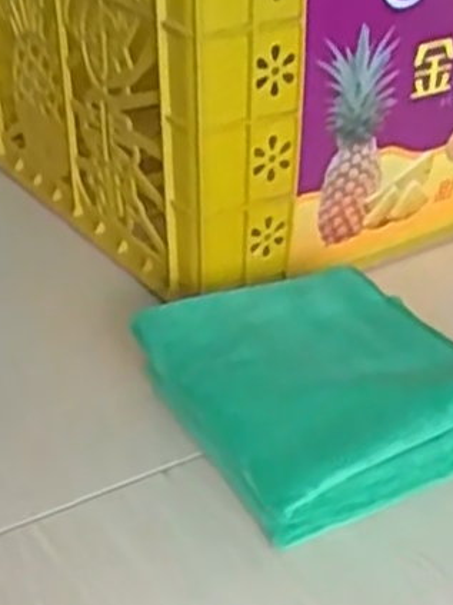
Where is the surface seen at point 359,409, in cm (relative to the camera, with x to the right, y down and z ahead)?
(7.2, 5.8, 53.6)

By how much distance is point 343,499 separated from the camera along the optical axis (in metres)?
0.516

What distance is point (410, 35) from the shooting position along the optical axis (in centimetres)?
70.9

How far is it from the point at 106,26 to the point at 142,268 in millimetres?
179

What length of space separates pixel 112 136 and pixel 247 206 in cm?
12.7

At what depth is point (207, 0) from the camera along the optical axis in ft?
2.006

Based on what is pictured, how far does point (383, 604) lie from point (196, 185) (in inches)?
12.76

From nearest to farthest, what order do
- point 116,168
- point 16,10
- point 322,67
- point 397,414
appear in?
point 397,414, point 322,67, point 116,168, point 16,10

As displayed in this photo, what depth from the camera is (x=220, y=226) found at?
2.296ft

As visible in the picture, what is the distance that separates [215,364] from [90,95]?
28.0 cm

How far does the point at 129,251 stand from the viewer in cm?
79.7

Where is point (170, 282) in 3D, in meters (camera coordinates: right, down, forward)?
(-0.040, -0.014, 0.739)

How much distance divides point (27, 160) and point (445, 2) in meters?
0.415

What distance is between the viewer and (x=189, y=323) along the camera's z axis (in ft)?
1.982

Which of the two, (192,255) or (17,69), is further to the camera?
(17,69)

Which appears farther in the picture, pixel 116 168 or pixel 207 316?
pixel 116 168

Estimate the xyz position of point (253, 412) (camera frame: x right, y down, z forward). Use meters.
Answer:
(0.015, 0.059, 0.537)

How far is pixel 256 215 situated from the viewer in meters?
0.698

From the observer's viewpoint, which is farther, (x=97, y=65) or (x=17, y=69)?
(x=17, y=69)

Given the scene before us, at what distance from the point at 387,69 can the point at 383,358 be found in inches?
9.30

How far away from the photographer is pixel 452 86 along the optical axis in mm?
756

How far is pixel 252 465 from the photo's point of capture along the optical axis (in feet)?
1.689

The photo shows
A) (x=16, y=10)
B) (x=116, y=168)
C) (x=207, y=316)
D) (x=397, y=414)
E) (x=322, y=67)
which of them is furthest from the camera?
(x=16, y=10)
